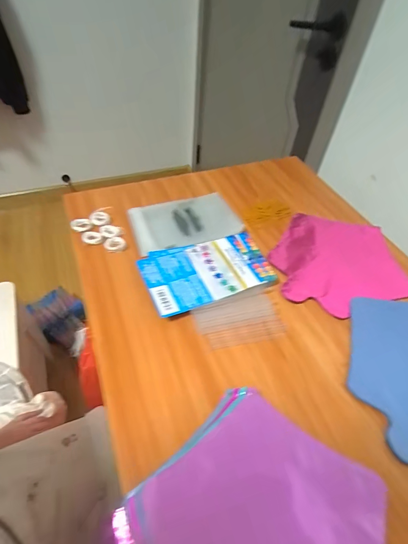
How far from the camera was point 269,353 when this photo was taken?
0.426 meters

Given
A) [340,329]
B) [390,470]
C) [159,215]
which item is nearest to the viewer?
[390,470]

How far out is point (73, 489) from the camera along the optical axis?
48.5 centimetres

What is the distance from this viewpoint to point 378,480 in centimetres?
32.1

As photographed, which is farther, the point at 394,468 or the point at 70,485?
the point at 70,485

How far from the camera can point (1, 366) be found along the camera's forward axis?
72.7 centimetres

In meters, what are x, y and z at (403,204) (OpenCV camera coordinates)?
(0.682, -0.230, 1.060)

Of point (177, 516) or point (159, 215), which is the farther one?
point (159, 215)

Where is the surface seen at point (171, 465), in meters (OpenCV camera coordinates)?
(-0.034, 0.205, 0.329)

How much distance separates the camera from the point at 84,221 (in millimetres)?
562

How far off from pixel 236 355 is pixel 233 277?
0.409 feet

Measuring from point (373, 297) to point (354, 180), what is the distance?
0.671m

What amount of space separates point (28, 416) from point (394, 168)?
4.014 ft

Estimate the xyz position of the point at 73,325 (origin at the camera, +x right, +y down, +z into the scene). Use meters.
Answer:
(-0.492, 0.204, 1.170)

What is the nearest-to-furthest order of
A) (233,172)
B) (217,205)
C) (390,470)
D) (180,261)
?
(390,470) < (180,261) < (217,205) < (233,172)

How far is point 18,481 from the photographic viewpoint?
45.7 cm

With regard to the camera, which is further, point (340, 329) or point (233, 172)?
point (233, 172)

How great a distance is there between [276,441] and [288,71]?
1219 millimetres

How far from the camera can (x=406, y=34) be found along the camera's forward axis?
2.477ft

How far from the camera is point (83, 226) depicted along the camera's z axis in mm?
563

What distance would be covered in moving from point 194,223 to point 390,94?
0.718 meters

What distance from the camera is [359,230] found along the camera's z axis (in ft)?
1.912

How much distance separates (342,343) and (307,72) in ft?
2.863
